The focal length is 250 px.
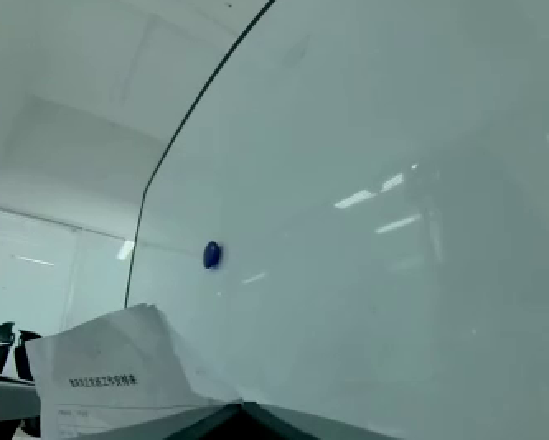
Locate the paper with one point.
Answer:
(98, 374)

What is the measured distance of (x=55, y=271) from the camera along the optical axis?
1.962m

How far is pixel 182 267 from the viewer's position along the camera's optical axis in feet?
1.070

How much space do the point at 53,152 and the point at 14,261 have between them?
4.329 feet

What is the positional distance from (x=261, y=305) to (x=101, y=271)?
284.3 centimetres

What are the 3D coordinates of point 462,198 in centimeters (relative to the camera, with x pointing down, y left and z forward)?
(-1.3, -8.1, 9.9)

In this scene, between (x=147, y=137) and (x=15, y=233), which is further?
(x=147, y=137)

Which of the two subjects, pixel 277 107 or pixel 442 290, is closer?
pixel 442 290

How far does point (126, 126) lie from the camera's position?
9.337 feet

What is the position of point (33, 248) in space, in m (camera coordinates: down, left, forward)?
(0.144, 2.472, 1.899)

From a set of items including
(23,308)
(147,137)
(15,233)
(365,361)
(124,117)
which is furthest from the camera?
(147,137)

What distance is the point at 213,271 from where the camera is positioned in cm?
24.9

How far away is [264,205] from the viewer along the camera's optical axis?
0.705 ft

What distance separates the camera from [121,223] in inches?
101.39

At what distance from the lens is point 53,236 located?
81.80 inches

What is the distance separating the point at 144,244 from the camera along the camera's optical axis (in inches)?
24.22

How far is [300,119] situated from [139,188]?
3126mm

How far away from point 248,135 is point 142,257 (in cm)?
48.2
